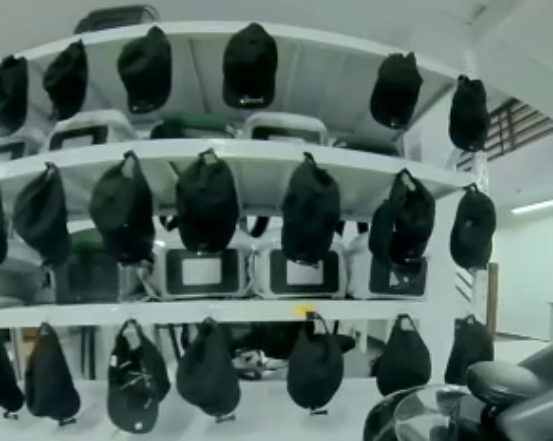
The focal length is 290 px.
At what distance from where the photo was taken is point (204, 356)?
1.999 ft

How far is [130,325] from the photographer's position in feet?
2.238

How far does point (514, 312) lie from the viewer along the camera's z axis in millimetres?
3475

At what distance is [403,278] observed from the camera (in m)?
0.739

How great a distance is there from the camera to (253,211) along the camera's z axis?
4.489ft

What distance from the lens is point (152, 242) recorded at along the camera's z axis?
0.760 meters

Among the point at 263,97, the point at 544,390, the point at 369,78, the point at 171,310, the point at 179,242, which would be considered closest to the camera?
the point at 544,390

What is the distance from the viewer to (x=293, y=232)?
729 millimetres

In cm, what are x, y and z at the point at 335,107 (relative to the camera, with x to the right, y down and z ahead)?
(24.0, -50.7, 130.7)

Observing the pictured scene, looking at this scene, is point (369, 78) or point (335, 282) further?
point (369, 78)

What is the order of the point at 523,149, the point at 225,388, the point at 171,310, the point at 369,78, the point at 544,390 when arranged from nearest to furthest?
the point at 544,390
the point at 225,388
the point at 171,310
the point at 369,78
the point at 523,149

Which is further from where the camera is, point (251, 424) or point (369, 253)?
point (369, 253)

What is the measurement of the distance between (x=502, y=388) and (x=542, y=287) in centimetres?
486.0

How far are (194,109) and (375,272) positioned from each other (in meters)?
1.018

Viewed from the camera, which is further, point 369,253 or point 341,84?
point 341,84

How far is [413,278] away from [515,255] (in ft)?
14.940

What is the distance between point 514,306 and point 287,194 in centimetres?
482.4

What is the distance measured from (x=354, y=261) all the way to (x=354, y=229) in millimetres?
469

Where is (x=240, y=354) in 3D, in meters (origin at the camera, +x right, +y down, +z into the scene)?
(-0.311, 1.002, 2.071)

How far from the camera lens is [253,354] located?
80.05 inches

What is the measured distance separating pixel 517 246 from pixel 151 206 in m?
5.150

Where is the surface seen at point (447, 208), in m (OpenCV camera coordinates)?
(0.671, -0.088, 1.064)

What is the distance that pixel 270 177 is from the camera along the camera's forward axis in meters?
0.959
